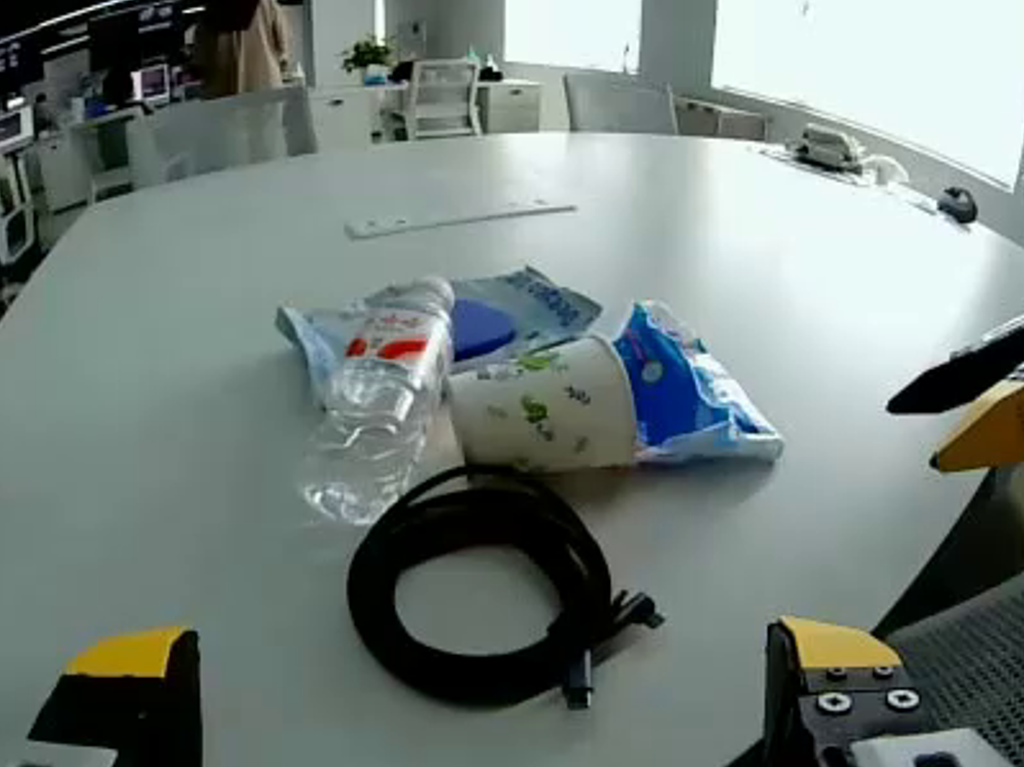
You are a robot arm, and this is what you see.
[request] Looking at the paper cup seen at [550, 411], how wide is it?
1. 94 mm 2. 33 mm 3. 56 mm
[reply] 3
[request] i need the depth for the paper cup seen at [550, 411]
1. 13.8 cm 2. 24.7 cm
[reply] 2
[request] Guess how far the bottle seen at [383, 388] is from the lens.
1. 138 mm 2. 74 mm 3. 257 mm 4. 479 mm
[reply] 3
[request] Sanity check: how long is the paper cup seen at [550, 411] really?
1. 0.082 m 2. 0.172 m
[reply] 1
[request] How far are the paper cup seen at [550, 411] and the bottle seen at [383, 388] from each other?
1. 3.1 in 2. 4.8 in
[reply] 1
